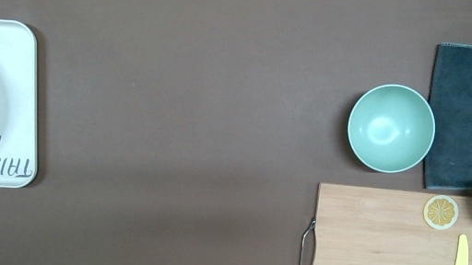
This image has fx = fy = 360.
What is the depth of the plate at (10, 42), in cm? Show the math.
Actual size ≈ 26.6 cm
Edge pixels: (11, 20), (11, 187)
Size in the image = 187 - 20 = 167 px
Distance from the camera = focal length × actual size / size in the image = 360 × 26.6 / 167 = 57.3 cm
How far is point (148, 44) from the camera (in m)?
0.567
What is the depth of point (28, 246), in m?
0.590
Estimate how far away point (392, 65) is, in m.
0.575
